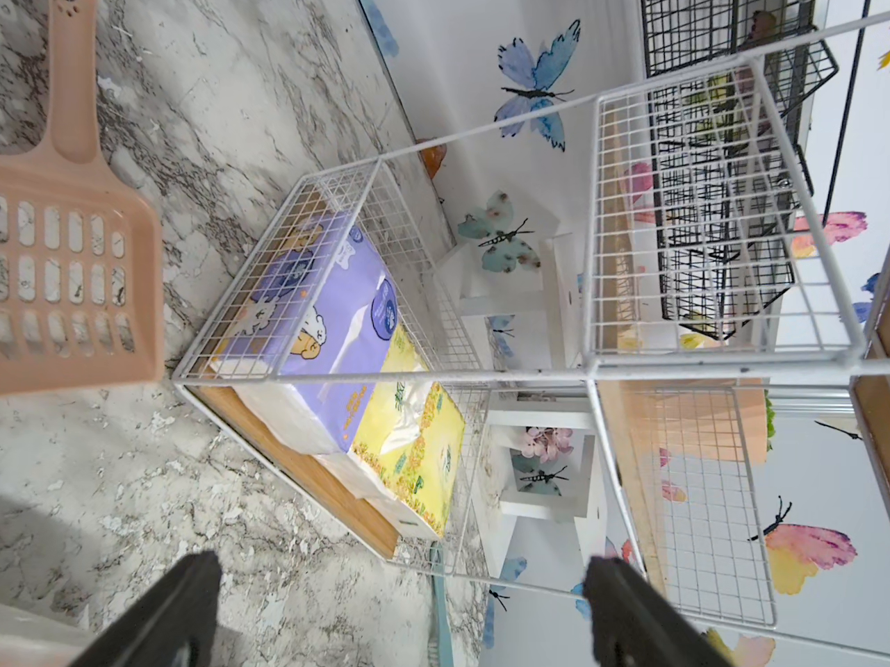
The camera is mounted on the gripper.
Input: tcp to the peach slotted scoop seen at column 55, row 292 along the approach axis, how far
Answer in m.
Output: 0.15 meters.
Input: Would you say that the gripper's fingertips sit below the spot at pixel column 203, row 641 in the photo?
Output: No.
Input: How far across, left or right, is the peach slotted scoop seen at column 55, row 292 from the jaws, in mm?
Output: Left: 169 millimeters.
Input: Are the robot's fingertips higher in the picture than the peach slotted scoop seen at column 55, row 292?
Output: No.
